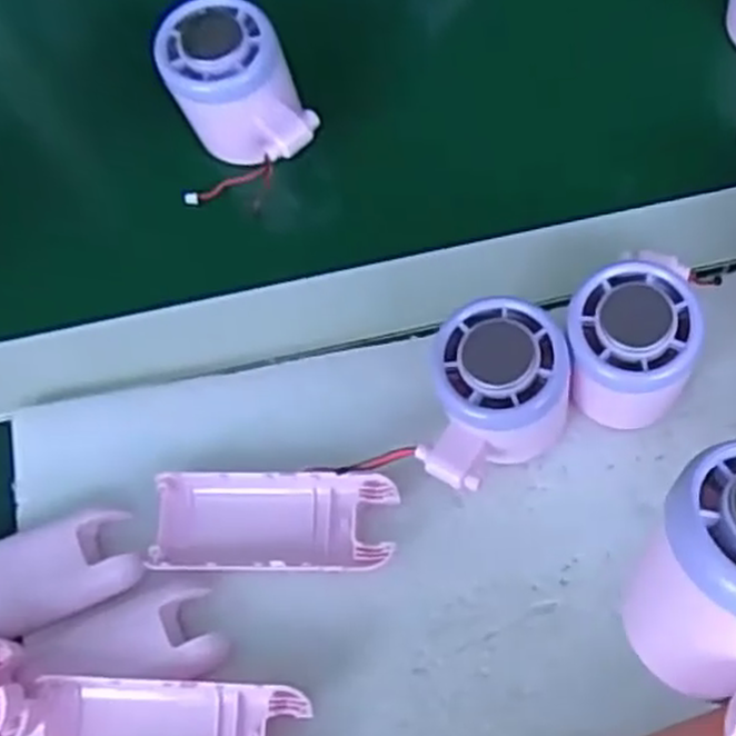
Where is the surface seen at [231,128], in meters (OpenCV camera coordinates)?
(-0.059, -0.111, 0.478)

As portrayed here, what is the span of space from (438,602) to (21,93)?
647 mm

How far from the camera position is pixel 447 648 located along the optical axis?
35.1 centimetres

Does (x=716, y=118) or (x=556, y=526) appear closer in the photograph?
(x=556, y=526)

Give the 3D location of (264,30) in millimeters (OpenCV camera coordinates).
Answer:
(-41, -153, 467)

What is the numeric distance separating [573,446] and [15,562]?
24.3 cm

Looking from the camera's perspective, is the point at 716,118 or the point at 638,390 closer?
the point at 638,390

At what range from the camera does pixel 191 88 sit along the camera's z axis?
18.36 inches

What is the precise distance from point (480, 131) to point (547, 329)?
65.7cm

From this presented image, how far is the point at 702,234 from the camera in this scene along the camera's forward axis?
1.373ft

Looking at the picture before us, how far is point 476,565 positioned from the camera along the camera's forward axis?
0.36m

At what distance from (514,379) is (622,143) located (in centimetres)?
69.3

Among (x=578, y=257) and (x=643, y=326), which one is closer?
(x=643, y=326)

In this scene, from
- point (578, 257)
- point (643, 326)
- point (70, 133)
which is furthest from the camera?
point (70, 133)

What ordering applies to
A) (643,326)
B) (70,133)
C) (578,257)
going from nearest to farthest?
(643,326) → (578,257) → (70,133)

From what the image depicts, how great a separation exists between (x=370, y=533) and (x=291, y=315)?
0.464 feet

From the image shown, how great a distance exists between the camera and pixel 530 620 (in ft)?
1.15

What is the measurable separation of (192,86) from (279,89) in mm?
39

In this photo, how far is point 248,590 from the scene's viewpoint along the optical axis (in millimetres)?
373

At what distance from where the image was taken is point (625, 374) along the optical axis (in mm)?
341

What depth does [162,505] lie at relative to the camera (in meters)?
0.40

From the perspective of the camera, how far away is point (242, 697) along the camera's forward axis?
1.147 ft

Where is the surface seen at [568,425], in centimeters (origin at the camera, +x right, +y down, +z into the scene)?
(9.2, 2.6, 38.3)
